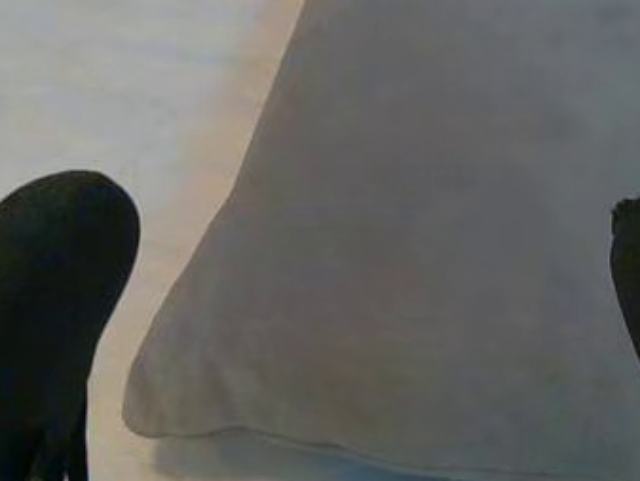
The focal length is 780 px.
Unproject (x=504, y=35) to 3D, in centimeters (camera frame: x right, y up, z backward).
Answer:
(5.2, 5.8, -21.7)

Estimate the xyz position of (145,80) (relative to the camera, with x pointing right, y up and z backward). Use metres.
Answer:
(-0.103, 0.094, -0.454)

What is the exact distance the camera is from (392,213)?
21.4 cm

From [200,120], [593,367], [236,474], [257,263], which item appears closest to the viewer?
[593,367]

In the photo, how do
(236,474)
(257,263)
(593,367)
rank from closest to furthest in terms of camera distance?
(593,367)
(257,263)
(236,474)

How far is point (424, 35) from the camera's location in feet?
0.757

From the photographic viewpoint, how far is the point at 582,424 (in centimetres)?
20.0

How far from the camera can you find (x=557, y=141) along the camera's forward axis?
0.198 meters

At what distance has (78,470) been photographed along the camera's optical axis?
0.298 feet

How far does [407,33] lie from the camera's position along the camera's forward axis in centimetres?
23.5

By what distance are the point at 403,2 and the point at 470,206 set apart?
7.8 cm

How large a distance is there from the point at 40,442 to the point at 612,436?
160 mm

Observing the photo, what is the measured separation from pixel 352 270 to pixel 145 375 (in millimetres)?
84

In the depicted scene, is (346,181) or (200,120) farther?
(200,120)

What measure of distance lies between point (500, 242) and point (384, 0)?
96mm

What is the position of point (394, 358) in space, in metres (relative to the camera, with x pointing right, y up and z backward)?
(0.020, -0.031, -0.214)

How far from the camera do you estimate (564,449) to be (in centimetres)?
20.6

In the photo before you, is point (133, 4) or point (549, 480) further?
point (133, 4)

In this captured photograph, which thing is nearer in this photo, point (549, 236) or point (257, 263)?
point (549, 236)

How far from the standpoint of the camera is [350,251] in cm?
21.8

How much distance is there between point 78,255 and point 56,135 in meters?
0.372

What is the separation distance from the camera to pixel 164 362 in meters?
0.251
